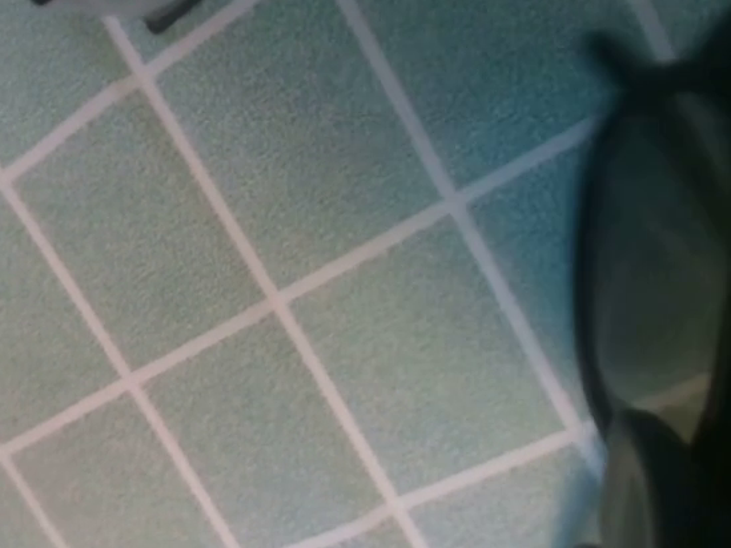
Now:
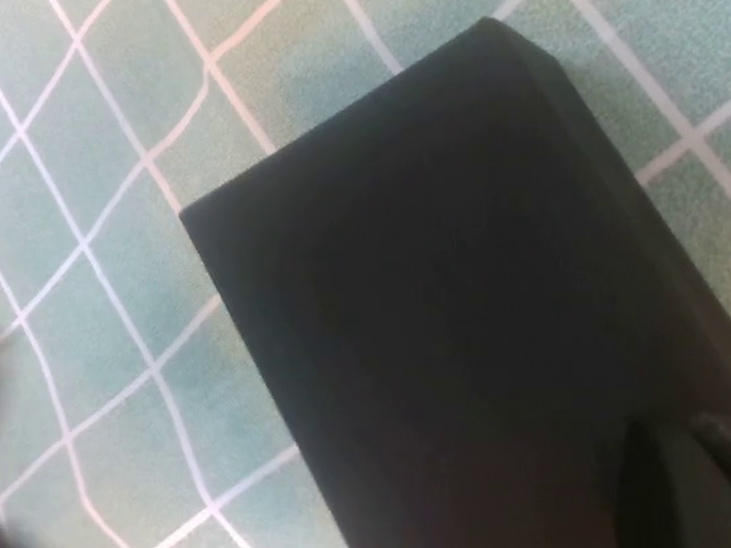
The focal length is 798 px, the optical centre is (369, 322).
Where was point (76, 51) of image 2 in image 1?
out of view
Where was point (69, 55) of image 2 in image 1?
out of view
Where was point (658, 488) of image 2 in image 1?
on the gripper
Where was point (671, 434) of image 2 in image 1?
on the gripper
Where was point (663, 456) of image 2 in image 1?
on the gripper
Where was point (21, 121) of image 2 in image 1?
out of view
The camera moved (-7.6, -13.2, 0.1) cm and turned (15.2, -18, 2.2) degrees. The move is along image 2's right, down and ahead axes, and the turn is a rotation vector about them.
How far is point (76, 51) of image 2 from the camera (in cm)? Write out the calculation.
Match in image 1: out of view, so can't triangulate
Depth by eye ≈ 26.6 cm
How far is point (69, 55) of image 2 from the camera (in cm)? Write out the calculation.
Match in image 1: out of view, so can't triangulate
Depth by eye ≈ 26.7 cm
